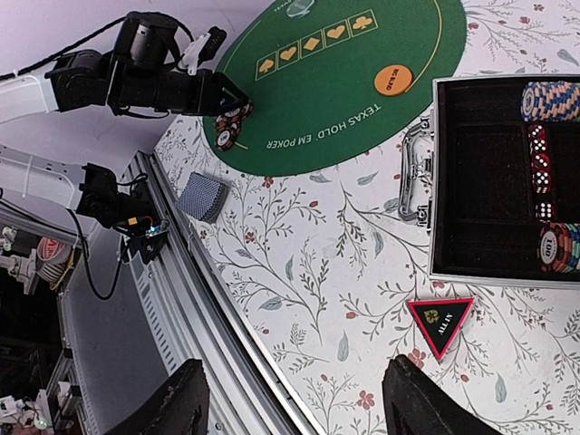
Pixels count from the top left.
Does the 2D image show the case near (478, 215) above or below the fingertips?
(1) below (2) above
(2) above
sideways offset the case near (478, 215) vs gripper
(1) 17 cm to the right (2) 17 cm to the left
(1) 17 cm to the right
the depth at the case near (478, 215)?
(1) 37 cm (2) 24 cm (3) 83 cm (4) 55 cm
(2) 24 cm
